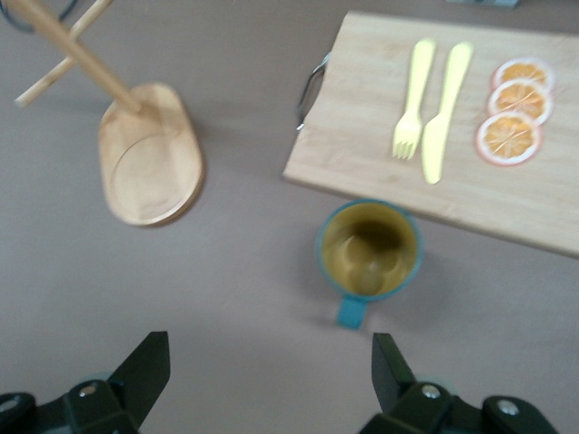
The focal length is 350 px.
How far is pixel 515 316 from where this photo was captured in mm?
327

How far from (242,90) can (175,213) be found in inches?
7.48

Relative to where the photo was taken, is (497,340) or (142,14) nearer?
(497,340)

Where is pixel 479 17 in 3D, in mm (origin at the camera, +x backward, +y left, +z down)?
(-427, -230, -250)

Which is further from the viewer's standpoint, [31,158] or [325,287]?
[31,158]

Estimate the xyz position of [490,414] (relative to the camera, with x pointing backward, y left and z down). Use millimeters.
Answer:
(-93, -53, 52)

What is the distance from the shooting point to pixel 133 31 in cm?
55.8

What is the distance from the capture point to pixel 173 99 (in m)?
0.481

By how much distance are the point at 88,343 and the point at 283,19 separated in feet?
1.631

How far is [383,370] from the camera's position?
131 mm

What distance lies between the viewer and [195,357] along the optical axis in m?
0.380

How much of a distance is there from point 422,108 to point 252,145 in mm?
206

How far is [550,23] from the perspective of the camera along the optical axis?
0.406 meters

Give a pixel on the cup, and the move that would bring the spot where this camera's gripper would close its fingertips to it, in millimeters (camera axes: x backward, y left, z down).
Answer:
[369,252], offset (-193, -89, -30)

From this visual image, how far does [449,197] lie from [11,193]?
0.592 m

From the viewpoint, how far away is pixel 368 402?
0.332m

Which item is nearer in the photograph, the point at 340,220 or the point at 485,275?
the point at 340,220

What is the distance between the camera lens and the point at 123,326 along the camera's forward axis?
1.342 ft
